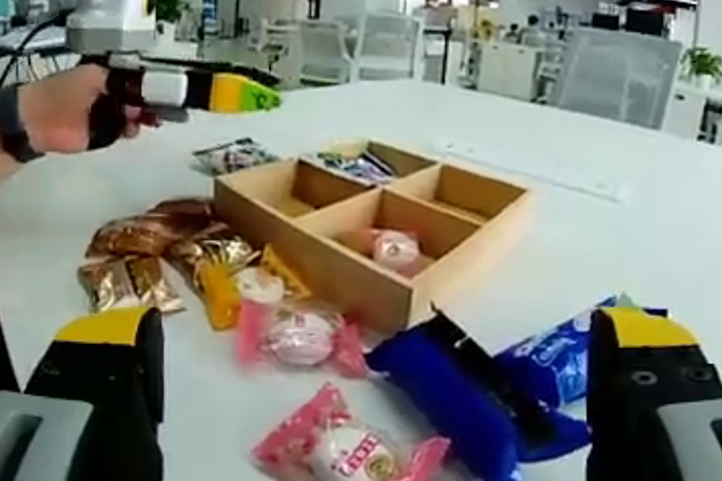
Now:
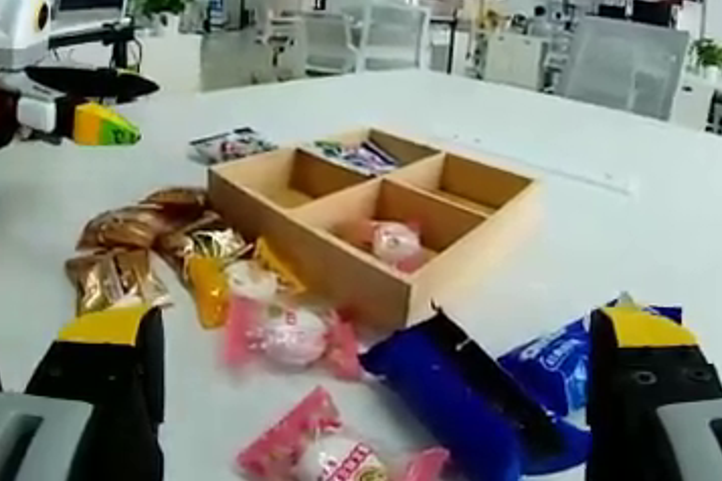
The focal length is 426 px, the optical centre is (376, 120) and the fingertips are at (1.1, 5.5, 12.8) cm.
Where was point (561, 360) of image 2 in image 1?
[553, 357]
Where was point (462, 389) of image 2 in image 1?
[461, 384]
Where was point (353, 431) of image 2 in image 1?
[361, 423]
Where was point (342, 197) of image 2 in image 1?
[344, 206]
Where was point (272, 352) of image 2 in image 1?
[282, 353]
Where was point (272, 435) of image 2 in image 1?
[285, 428]
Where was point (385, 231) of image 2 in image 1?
[385, 239]
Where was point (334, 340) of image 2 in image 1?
[341, 341]
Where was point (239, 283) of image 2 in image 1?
[248, 288]
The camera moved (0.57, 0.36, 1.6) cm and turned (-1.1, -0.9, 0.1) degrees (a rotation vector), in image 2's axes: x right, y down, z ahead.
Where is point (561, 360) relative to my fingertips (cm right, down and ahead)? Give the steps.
Match in image 1: (553, 357)
Lens distortion: too large to triangulate
Depth by eye ≈ 15.8 cm
Right of the camera ≈ 8.4 cm
Down from the camera ≈ 10.9 cm
From the fingertips = (right, down, depth) - fingertips = (8.4, 10.9, 15.8) - (1.1, 5.5, 12.8) = (7.3, 5.4, 3.0) cm
Between the fingers? no
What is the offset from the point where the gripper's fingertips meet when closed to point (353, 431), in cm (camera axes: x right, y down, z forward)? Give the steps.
Match in image 1: (361, 423)
Lens distortion: too large to triangulate
Depth by eye ≈ 15.6 cm
Right of the camera ≈ -1.1 cm
Down from the camera ≈ 14.2 cm
From the fingertips = (right, down, depth) - fingertips = (-1.1, 14.2, 15.6) - (1.1, 5.5, 12.8) = (-2.2, 8.7, 2.8) cm
Between the fingers? no
